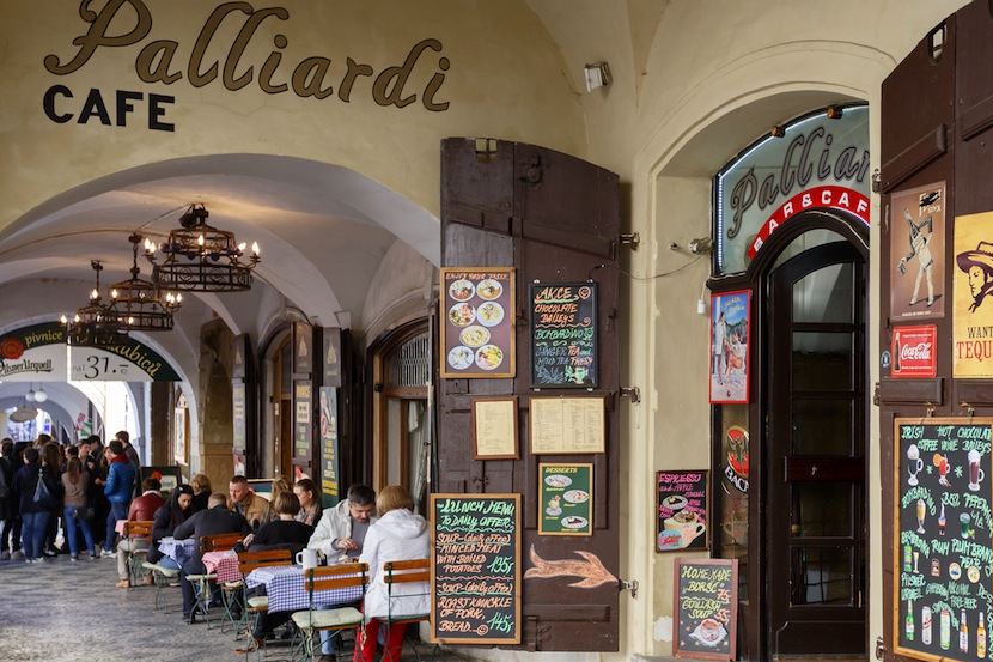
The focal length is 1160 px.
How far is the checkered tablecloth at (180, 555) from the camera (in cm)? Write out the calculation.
Opposite edges: (159, 547), (196, 547)
Physical size ≈ 31.1 cm
Size in pixels = 196 - 159 = 37 px
Distance = focal length * physical size / size in pixels = 1160 * 31.1 / 37 = 975.0 cm
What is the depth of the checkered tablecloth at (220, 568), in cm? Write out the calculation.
Opposite edges: (203, 562), (239, 562)
Physical size ≈ 27.1 cm
Size in pixels = 239 - 203 = 36 px
Distance = focal length * physical size / size in pixels = 1160 * 27.1 / 36 = 873.2 cm
